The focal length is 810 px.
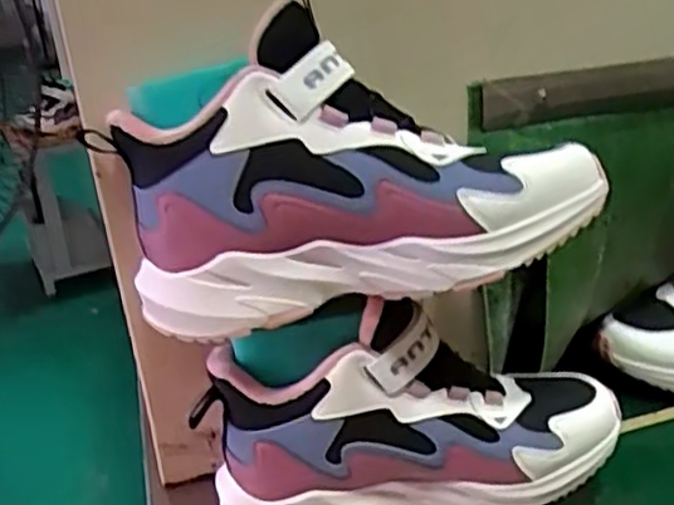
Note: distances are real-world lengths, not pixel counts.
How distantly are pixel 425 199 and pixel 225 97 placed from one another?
0.361 ft

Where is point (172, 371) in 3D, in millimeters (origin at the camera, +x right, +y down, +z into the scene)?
(-102, 74, 506)

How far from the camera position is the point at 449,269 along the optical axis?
0.41m

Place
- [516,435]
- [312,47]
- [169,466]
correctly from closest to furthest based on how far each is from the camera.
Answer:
1. [312,47]
2. [516,435]
3. [169,466]

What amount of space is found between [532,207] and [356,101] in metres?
0.10

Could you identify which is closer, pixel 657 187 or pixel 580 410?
pixel 580 410

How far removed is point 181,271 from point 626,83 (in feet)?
1.01

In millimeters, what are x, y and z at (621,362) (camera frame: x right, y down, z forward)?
(220, 85, 622)

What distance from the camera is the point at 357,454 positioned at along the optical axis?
459 millimetres

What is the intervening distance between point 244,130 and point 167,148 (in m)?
0.04

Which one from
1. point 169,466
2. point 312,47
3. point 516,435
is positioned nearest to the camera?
point 312,47

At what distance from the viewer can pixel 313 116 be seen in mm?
405

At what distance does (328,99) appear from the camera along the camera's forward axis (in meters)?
0.41

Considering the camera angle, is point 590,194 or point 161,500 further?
point 161,500

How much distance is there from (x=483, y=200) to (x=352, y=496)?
0.19 meters

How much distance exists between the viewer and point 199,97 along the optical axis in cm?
40.9

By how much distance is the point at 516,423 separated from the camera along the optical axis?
471 mm

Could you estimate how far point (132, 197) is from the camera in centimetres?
43.8

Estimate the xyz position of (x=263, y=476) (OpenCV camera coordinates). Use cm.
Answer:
(-4.2, 13.0, 46.5)

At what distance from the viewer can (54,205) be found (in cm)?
250.4

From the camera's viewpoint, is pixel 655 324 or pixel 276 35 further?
pixel 655 324

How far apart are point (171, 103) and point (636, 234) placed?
349 mm

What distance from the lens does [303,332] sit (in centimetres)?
44.9
